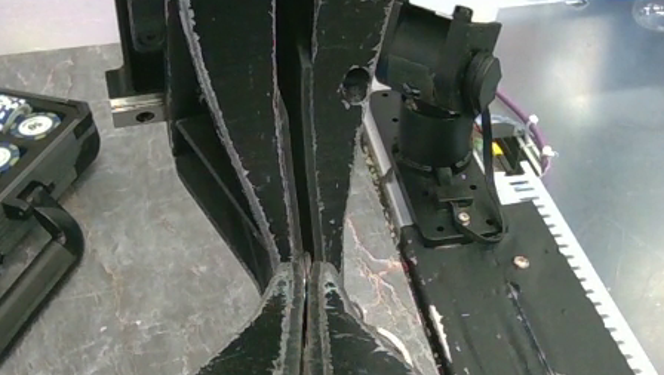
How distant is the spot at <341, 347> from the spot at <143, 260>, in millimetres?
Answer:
415 millimetres
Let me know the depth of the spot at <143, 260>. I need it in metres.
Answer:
0.482 metres
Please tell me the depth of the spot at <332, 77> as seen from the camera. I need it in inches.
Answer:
6.1 inches
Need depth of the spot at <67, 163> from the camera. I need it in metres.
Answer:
0.508 metres
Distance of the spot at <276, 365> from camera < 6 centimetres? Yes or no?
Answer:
no
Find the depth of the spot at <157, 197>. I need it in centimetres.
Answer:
53.1 centimetres
